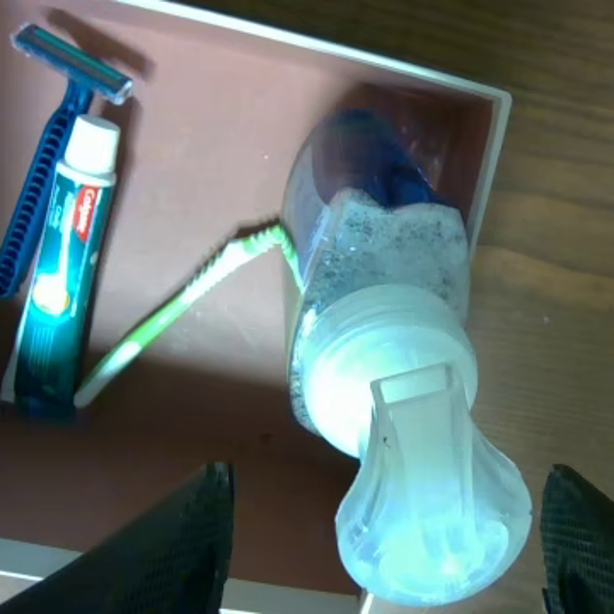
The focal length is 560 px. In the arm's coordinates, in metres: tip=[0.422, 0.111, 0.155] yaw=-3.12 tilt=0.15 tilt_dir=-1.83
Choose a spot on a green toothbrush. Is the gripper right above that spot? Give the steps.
Green toothbrush: at (251, 246)
Where the gripper would land: (372, 284)
Error right in the image ≈ -0.052 m
Error up in the image ≈ 0.017 m
Image right, in the arm's axes = (cos(yaw), sin(yaw)) = (cos(-3.12), sin(-3.12)) = (-1.000, -0.022)
Image up, in the arm's axes = (-sin(yaw), cos(yaw)) = (0.022, -1.000)
Move = error right × image right + error up × image up = -0.052 × (-1.000, -0.022) + 0.017 × (0.022, -1.000) = (0.052, -0.016) m
Goal = tip + move = (0.422, 0.111) + (0.052, -0.016) = (0.474, 0.095) m
Length of the move = √(0.052² + (-0.016)²) = 0.054 m
Lined up (within 0.02 m)? 0.054 ≥ 0.02, so no
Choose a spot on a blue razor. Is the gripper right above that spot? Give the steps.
Blue razor: at (92, 77)
Where the gripper would land: (372, 284)
Error right in the image ≈ -0.102 m
Error up in the image ≈ 0.083 m
Image right, in the arm's axes = (cos(yaw), sin(yaw)) = (cos(-3.12), sin(-3.12)) = (-1.000, -0.022)
Image up, in the arm's axes = (-sin(yaw), cos(yaw)) = (0.022, -1.000)
Move = error right × image right + error up × image up = -0.102 × (-1.000, -0.022) + 0.083 × (0.022, -1.000) = (0.104, -0.081) m
Goal = tip + move = (0.422, 0.111) + (0.104, -0.081) = (0.526, 0.030) m
Length of the move = √(0.104² + (-0.081)²) = 0.132 m
Lined up (within 0.02 m)? 0.132 ≥ 0.02, so no
